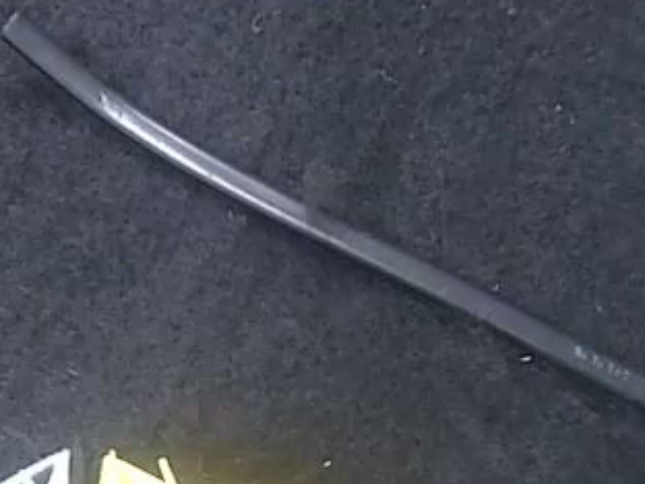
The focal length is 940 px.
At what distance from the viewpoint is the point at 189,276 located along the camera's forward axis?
0.137m

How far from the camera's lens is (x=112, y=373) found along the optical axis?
0.437 feet

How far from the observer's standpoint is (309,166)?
5.60 inches

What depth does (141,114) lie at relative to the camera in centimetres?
14.3

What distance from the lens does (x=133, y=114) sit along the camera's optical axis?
0.143m

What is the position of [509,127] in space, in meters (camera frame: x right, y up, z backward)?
(0.027, 0.016, -0.145)

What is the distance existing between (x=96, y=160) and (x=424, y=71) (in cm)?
5.1

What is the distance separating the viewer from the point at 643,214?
5.60 inches

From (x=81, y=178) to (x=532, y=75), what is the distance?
68mm

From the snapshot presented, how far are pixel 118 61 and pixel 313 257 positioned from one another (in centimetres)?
4.3

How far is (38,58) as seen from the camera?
145 millimetres

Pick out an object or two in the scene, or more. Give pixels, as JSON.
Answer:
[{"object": "black cable", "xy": [364, 238]}]

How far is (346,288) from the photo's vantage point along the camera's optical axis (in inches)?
5.43

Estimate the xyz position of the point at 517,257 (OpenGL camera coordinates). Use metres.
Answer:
(0.027, -0.002, -0.140)
